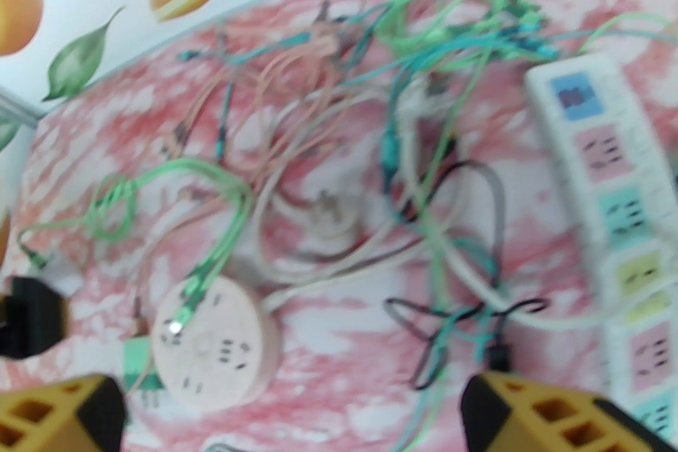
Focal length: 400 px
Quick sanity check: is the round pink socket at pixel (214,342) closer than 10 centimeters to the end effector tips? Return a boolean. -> False
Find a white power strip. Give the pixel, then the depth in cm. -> (618,181), 16.7 centimeters
